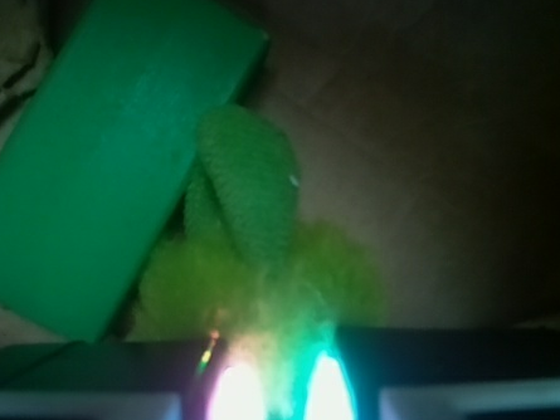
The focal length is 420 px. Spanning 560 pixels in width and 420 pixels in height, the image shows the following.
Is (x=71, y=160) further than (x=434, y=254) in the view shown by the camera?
No

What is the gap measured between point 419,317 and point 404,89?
4.7 centimetres

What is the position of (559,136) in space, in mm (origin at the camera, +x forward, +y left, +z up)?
(87, -59, 16)

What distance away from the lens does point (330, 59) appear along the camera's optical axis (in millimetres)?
84

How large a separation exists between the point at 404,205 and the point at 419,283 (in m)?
0.017

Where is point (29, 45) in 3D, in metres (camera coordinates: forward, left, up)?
(0.074, 0.047, 0.031)

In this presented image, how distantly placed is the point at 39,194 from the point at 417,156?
7.1 cm

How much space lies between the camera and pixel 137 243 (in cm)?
6.5

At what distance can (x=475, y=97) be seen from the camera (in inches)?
3.34

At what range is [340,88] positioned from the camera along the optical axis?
8.5 cm

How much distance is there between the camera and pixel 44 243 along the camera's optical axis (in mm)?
63

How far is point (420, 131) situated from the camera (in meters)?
0.087

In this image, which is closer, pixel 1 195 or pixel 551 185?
pixel 1 195

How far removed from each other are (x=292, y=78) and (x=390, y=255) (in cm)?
4.2

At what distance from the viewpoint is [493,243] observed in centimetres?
9.1

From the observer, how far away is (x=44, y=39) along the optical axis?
0.243ft

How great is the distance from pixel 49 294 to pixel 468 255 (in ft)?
0.269

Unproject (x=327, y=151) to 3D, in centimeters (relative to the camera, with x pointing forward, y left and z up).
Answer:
(8.6, -1.0, 1.2)

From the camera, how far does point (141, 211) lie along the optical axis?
6.5cm

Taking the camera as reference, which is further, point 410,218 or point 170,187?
point 410,218
